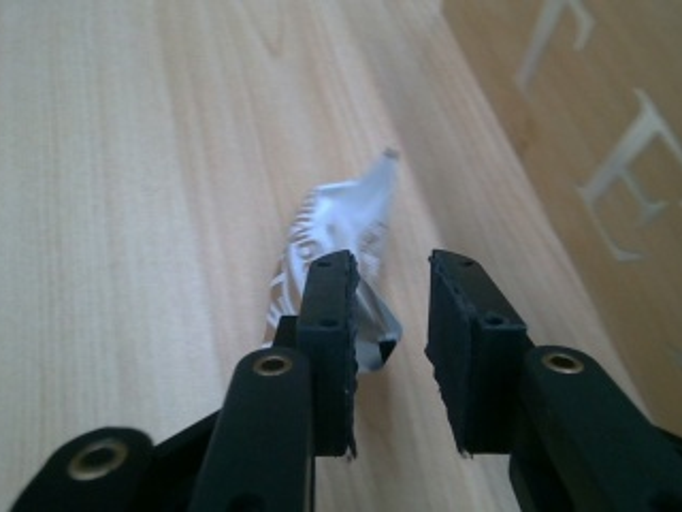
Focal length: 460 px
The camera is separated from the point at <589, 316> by 13.2 cm.
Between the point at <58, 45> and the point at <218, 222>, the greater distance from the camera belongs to the point at <58, 45>.
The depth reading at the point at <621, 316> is 12.2 cm.
